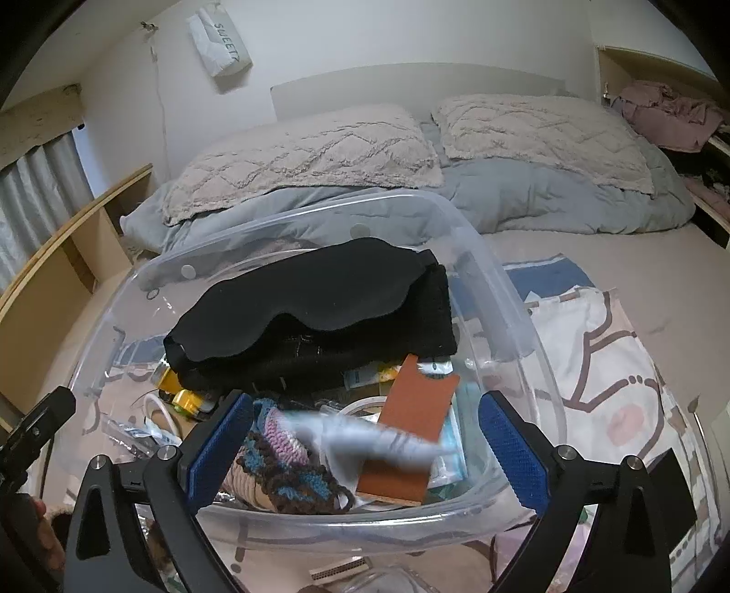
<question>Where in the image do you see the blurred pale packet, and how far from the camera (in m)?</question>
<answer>x=365, y=445, 0.161m</answer>
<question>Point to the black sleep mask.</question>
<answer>x=310, y=287</answer>
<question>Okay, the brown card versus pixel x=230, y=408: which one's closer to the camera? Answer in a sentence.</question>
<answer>Pixel x=230, y=408 is the nearer one.</answer>
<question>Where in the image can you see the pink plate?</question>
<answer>I don't see a pink plate.</answer>
